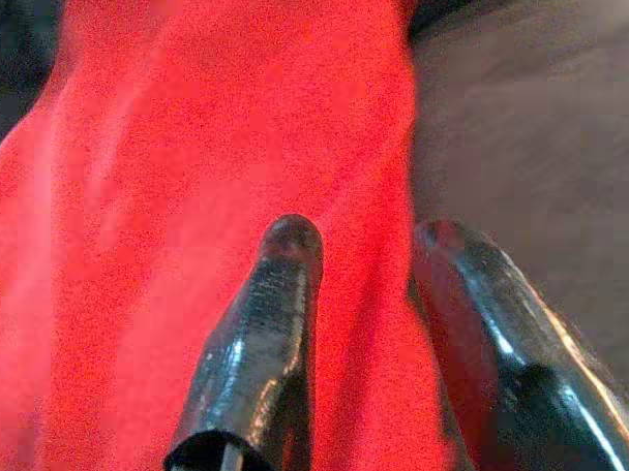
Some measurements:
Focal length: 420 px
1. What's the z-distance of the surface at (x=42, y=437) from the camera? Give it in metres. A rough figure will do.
0.17
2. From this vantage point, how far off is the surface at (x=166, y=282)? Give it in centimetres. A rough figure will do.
19
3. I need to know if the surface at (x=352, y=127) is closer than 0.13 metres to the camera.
no
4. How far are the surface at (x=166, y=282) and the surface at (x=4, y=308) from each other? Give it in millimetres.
92
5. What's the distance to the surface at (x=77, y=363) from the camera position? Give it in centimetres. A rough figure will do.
18
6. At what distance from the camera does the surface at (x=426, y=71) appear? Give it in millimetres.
313
